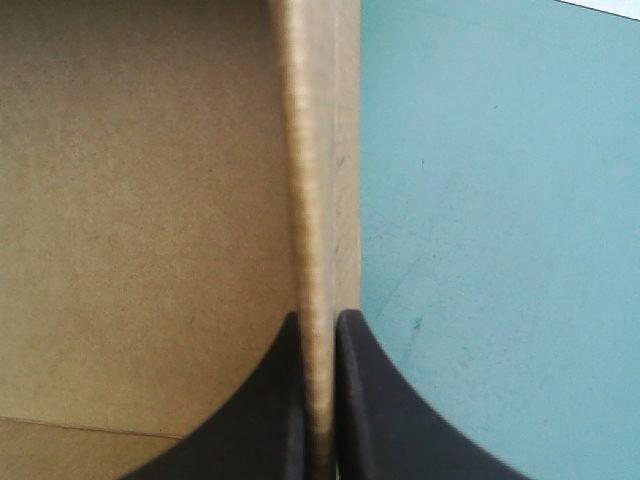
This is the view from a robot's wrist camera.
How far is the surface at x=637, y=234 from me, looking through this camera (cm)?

The surface at x=637, y=234 sits about 40.9 cm away.

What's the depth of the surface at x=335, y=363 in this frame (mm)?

The camera is 98 mm from the surface at x=335, y=363.

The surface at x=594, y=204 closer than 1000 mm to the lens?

yes

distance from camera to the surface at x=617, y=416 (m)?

I'd estimate 0.365 m.

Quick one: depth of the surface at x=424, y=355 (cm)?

38.9 cm.

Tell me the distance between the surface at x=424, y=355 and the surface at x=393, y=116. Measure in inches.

My estimate is 8.5 in.

